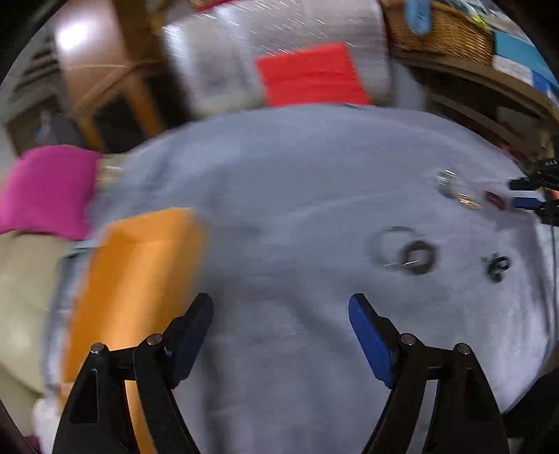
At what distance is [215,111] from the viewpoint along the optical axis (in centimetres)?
88.0

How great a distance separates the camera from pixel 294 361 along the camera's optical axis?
17.3cm

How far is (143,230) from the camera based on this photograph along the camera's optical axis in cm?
31.5

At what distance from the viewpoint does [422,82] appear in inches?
26.87

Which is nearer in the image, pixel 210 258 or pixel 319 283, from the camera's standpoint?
pixel 319 283

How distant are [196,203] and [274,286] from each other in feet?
0.82

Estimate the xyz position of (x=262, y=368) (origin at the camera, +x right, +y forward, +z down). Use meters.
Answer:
(-0.016, 0.174, 0.122)

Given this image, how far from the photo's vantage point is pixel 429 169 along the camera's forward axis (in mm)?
301

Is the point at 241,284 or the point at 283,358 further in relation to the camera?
the point at 241,284

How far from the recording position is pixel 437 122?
0.46m

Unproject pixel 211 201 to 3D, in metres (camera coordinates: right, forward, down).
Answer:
(-0.124, 0.379, -0.069)

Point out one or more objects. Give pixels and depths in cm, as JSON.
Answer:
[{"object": "worktop", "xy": [297, 217], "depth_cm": 30.4}, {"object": "orange box", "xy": [140, 279], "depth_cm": 28.0}]

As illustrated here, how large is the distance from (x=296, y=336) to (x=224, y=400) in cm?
9.7

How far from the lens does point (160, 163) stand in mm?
529

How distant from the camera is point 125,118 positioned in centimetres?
64.4

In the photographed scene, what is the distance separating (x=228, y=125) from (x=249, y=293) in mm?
523

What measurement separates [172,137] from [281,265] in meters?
0.59

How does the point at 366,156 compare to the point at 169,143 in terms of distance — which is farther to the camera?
the point at 169,143
